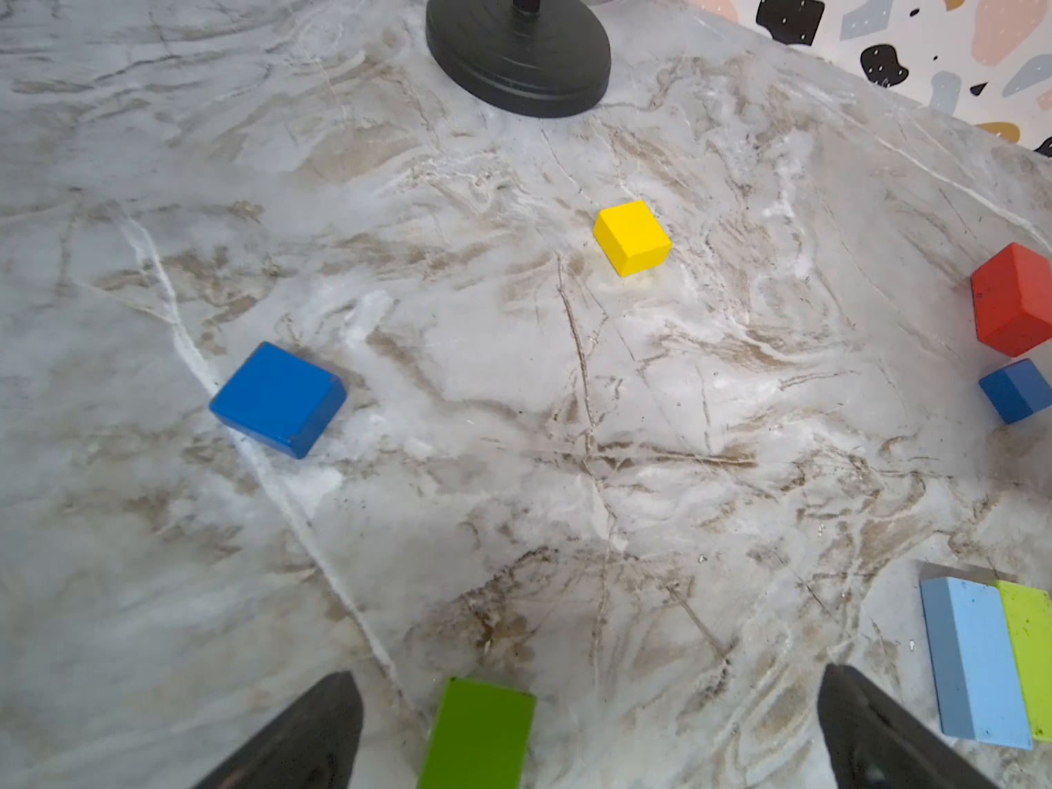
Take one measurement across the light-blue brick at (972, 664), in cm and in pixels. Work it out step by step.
Actual size ~ 3.4 cm
Opposite edges: (933, 671), (1014, 658)
Size in pixels = sqrt((1014 - 933)**2 + (671 - 658)**2) = 82 px
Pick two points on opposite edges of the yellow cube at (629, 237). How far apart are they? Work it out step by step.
Actual size ~ 3.2 cm
Opposite edges: (605, 252), (657, 221)
Size in pixels = sqrt((657 - 605)**2 + (252 - 221)**2) = 61 px
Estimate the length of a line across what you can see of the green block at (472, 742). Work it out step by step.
Actual size ~ 2.9 cm
Opposite edges: (432, 735), (525, 753)
Size in pixels = sqrt((525 - 432)**2 + (753 - 735)**2) = 95 px
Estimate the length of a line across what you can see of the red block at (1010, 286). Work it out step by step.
Actual size ~ 6.6 cm
Opposite edges: (1002, 250), (1025, 352)
Size in pixels = sqrt((1025 - 1002)**2 + (352 - 250)**2) = 105 px
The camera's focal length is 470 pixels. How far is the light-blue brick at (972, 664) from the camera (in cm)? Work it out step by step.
Distance = focal length * actual size / size in pixels = 470 * 3.4 / 82 = 19.5 cm
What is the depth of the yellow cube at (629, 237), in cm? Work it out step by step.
Distance = focal length * actual size / size in pixels = 470 * 3.2 / 61 = 24.7 cm
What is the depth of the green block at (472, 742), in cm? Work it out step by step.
Distance = focal length * actual size / size in pixels = 470 * 2.9 / 95 = 14.3 cm
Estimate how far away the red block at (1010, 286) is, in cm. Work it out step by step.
Distance = focal length * actual size / size in pixels = 470 * 6.6 / 105 = 29.5 cm
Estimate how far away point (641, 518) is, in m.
0.199
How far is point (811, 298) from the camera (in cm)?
28.0
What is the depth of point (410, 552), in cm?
17.2
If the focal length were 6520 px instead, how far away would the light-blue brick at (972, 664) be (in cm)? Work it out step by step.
Distance = focal length * actual size / size in pixels = 6520 * 3.4 / 82 = 270.3 cm
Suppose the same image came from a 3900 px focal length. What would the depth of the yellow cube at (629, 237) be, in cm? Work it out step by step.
Distance = focal length * actual size / size in pixels = 3900 * 3.2 / 61 = 204.6 cm
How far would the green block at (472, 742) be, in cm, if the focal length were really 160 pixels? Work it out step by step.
Distance = focal length * actual size / size in pixels = 160 * 2.9 / 95 = 4.9 cm
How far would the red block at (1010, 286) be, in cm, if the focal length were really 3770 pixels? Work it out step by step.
Distance = focal length * actual size / size in pixels = 3770 * 6.6 / 105 = 237.0 cm
